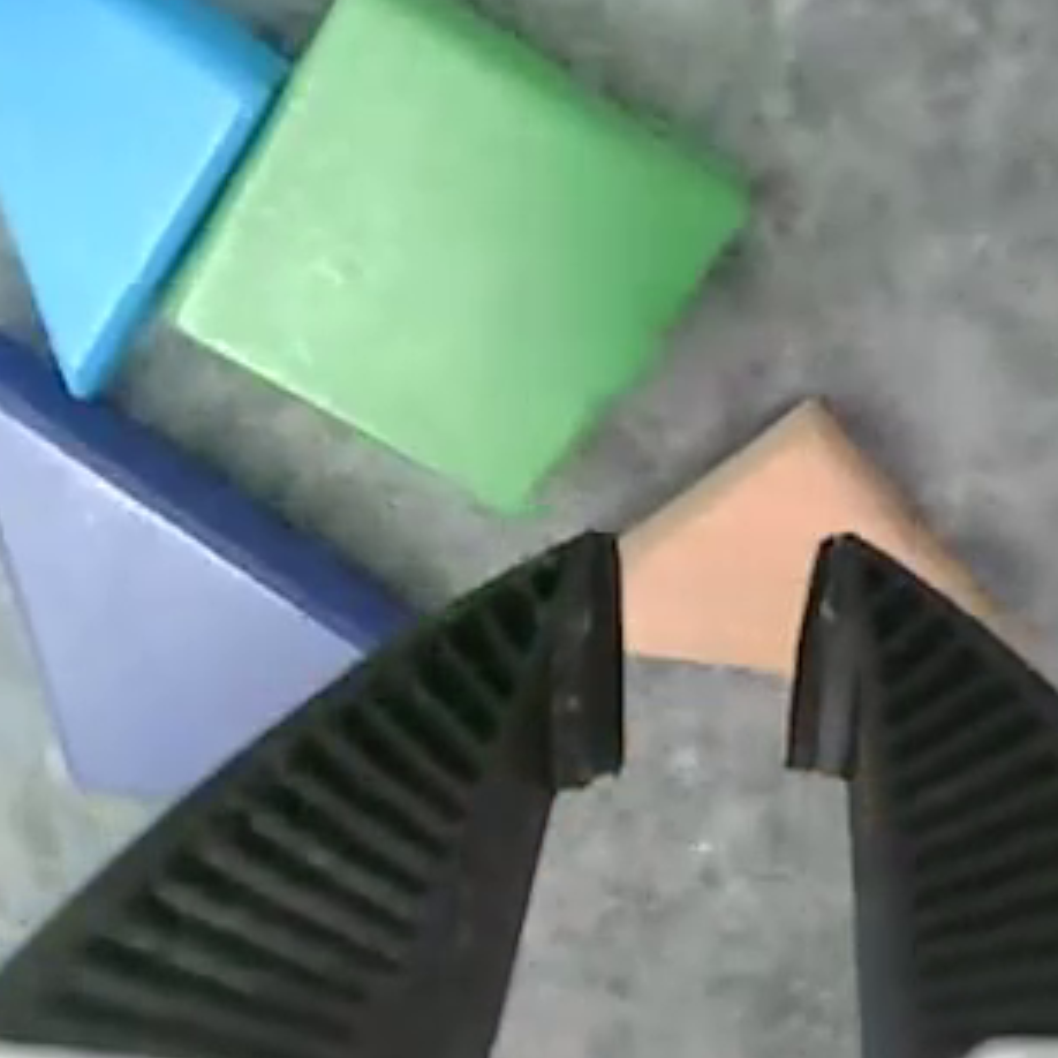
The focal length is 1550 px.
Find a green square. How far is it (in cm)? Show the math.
Pixel: (454, 250)
Endpoints: (263, 134), (654, 355)
Size in pixels = √((654 - 263)² + (355 - 134)²) = 449 px
Actual size ≈ 3.6 cm
Depth = focal length × actual size / size in pixels = 1550 × 3.6 / 449 = 12.4 cm
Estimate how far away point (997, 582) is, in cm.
14.9
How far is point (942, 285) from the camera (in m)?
0.137
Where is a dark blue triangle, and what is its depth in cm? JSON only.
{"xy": [191, 617], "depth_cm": 14.4}
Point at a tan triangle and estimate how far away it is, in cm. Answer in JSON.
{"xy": [720, 561], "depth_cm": 14.1}
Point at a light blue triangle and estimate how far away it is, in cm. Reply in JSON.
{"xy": [115, 95], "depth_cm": 12.3}
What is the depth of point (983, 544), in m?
0.147
